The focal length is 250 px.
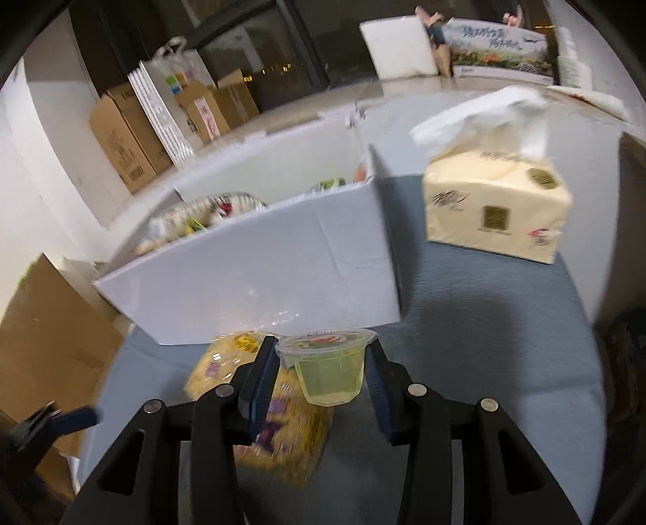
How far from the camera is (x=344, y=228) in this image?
12.3 cm

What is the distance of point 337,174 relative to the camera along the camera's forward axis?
29.3cm

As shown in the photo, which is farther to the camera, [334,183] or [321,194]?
[334,183]

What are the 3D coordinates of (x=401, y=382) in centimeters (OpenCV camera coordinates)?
(3.0, 3.7, 8.1)

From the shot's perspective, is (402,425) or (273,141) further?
(273,141)

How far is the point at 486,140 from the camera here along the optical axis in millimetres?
144

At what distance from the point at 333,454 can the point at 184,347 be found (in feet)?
0.660

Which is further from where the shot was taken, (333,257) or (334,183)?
(334,183)

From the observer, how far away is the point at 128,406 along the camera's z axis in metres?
0.208

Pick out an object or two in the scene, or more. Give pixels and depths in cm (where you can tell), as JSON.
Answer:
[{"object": "clear jelly cup", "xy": [329, 370]}, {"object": "yellow snack bag", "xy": [279, 428], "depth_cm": 13.7}, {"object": "blue table", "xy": [505, 331], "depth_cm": 14.3}, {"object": "white box", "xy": [259, 279], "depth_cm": 15.6}, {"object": "cream tissue pack", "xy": [497, 206], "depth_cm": 15.4}]

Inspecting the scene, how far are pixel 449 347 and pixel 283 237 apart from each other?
135 millimetres

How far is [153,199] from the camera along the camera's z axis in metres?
0.469

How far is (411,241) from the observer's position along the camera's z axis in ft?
0.777

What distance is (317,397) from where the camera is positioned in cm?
10.9

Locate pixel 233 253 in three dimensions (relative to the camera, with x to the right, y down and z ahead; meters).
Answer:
(-0.050, -0.016, 0.140)

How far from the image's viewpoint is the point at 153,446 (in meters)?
0.046

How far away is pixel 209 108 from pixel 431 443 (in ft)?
2.761

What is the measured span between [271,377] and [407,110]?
324 millimetres
